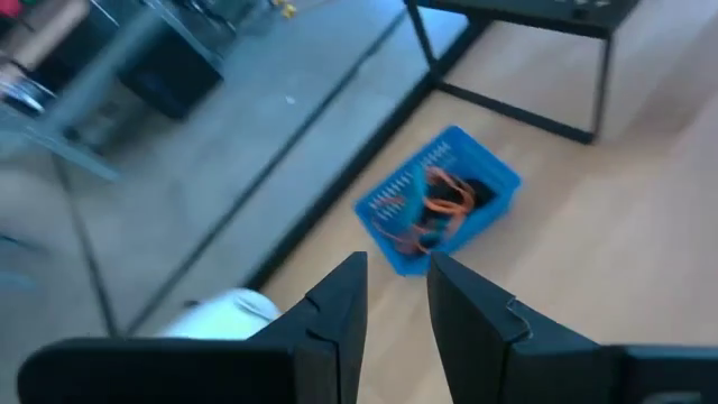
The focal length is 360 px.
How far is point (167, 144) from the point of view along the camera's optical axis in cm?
258.4

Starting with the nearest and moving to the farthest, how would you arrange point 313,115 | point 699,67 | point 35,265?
1. point 699,67
2. point 313,115
3. point 35,265

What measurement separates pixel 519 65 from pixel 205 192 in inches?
77.96

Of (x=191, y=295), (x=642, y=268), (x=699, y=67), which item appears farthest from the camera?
(x=191, y=295)

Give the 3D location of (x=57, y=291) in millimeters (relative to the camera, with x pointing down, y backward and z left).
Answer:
(555, -2327, 1975)

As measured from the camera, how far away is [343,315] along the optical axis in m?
0.07

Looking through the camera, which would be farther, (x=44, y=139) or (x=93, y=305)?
(x=44, y=139)

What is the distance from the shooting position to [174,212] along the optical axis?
215.4 cm

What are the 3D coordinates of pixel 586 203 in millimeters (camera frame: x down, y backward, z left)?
(-2, -368, -229)

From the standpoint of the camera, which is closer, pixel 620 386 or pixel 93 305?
pixel 620 386

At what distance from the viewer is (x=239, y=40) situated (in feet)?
9.30

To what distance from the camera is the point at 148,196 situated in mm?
2371

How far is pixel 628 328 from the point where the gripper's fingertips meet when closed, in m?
0.31

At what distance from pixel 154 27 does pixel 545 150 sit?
109.51 inches

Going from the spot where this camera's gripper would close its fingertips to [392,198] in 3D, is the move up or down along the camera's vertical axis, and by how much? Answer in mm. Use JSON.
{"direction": "up", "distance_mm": 28}

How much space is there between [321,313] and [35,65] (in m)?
3.13

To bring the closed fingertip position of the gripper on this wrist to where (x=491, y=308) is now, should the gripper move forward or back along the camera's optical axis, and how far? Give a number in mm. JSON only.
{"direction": "back", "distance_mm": 40}

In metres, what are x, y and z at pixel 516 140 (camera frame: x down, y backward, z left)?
(-0.078, -0.436, -0.186)

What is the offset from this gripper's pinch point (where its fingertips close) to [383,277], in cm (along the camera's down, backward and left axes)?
(6.7, -32.2, -1.4)

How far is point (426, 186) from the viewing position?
1.320 feet

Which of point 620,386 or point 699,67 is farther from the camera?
point 699,67

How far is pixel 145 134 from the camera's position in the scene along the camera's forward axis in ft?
9.22

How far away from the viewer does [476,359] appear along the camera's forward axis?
0.229 ft

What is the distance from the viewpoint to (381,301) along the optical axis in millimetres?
418

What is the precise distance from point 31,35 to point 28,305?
172.1cm

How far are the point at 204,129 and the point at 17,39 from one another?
3.784ft

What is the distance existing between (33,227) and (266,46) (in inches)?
95.07
